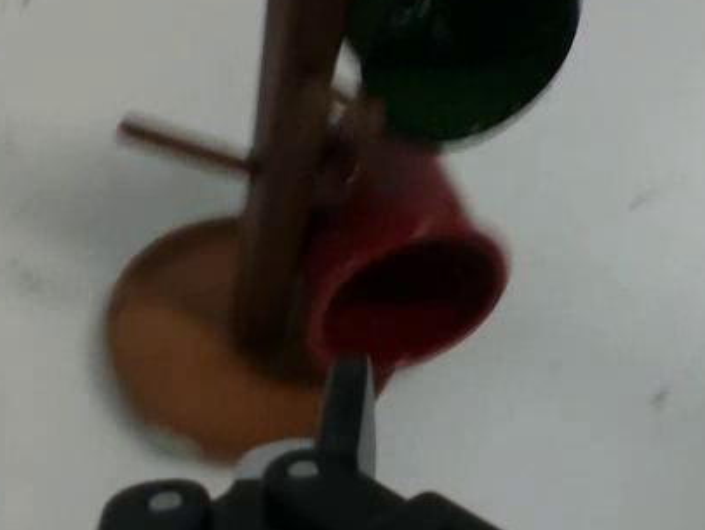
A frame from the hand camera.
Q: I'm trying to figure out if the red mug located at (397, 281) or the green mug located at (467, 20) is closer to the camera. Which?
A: The green mug.
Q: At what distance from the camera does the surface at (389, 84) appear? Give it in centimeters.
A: 41.3 cm.
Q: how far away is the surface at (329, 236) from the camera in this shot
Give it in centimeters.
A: 46.9 cm.
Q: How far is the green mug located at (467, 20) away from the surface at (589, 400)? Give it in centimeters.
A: 24.2 cm.
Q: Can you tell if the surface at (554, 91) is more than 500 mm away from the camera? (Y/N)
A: Y.
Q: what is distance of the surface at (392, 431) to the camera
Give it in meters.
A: 0.528 m.
